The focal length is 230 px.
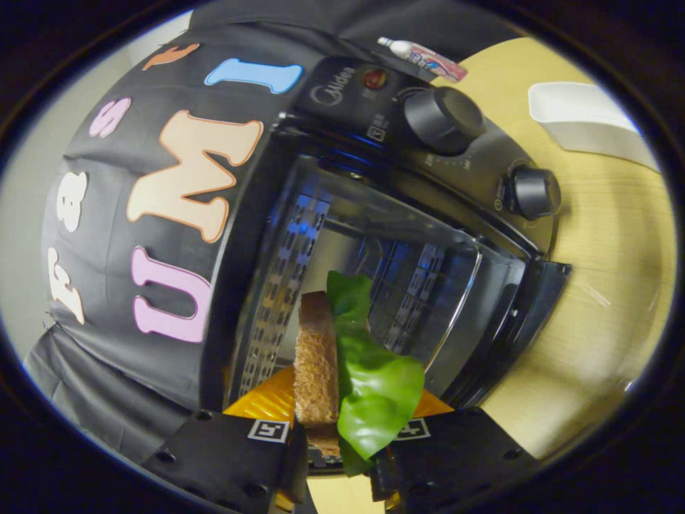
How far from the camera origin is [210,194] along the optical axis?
0.48 metres

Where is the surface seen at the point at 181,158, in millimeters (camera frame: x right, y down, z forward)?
(-406, -292, 438)

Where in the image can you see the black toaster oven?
(349, 93)

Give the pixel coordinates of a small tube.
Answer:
[424,58]

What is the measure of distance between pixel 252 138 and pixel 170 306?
0.55 m

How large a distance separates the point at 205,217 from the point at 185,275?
175mm

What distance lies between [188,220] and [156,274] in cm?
18.8

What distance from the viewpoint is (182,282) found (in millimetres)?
493

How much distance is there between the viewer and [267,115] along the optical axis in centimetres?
48.4

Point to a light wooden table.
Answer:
(621, 285)

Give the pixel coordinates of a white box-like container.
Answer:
(585, 118)

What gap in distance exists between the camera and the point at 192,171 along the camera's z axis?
0.45m

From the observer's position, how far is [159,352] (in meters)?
0.50

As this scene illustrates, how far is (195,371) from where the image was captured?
1.767 feet

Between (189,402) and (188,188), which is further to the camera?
(189,402)

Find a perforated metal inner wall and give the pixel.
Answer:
(285,285)

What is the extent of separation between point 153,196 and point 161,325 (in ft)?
1.35

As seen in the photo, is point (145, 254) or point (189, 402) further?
point (189, 402)

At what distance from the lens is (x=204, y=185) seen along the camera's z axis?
18.55 inches

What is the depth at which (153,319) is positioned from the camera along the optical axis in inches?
19.10

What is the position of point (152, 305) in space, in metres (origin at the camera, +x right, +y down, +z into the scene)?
(-0.532, 0.149, 0.479)

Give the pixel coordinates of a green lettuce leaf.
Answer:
(378, 385)

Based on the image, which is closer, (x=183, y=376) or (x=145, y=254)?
(x=145, y=254)
